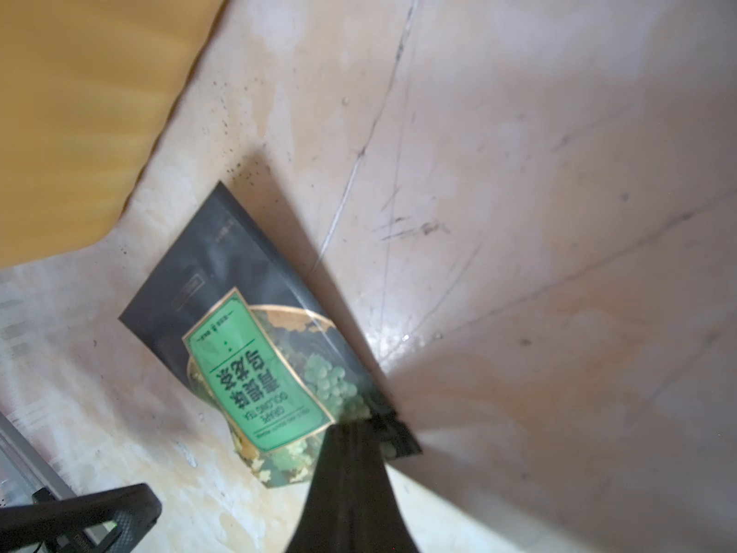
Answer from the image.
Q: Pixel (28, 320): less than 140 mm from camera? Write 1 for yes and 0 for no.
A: 0
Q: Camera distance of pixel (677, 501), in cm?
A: 7.0 cm
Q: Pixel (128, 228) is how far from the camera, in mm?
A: 128 mm
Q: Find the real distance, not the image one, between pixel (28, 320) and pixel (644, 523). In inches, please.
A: 13.5 in
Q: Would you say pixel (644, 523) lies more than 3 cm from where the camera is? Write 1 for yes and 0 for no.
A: 1
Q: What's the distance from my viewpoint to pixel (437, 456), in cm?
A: 9.2 cm
